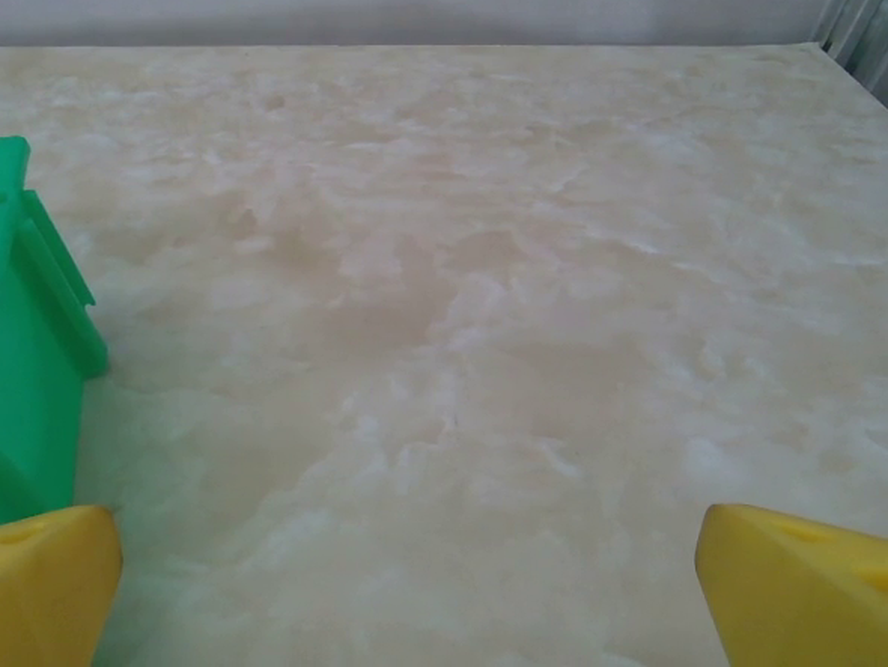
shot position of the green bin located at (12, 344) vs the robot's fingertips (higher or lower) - higher
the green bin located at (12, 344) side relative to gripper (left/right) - left
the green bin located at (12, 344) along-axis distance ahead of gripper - 2.8 in
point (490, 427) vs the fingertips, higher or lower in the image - higher
